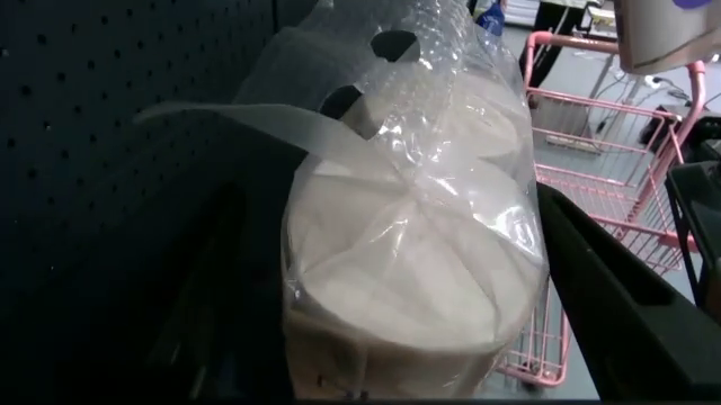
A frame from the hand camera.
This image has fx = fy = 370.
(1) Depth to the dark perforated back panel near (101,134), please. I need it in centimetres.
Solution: 31.7 cm
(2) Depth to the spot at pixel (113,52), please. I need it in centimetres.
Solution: 30.9 cm
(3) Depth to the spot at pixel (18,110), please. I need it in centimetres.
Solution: 25.4 cm
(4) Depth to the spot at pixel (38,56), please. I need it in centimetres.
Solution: 26.1 cm
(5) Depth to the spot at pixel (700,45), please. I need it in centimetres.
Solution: 43.0 cm
